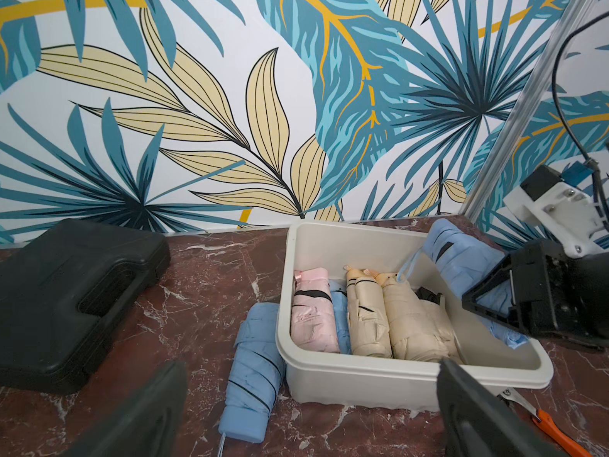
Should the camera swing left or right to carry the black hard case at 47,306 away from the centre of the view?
Right.
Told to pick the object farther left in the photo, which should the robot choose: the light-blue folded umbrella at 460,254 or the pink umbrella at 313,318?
The pink umbrella.
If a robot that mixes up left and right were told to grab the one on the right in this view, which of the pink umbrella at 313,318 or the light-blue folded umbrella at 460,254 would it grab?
The pink umbrella.
